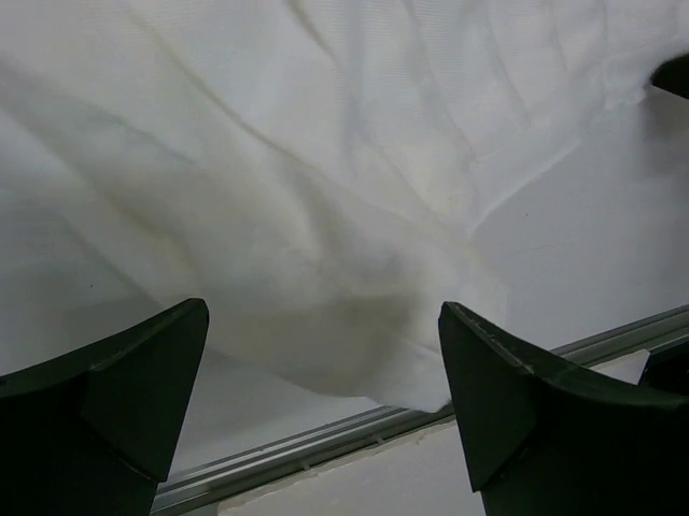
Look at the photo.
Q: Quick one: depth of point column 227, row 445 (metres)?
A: Somewhere near 0.226 metres.
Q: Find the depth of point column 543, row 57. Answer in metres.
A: 0.219 metres from the camera.
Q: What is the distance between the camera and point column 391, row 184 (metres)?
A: The camera is 0.209 metres from point column 391, row 184.
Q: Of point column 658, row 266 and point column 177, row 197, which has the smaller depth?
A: Point column 177, row 197.
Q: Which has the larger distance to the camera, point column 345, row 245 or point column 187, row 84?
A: Farther: point column 345, row 245
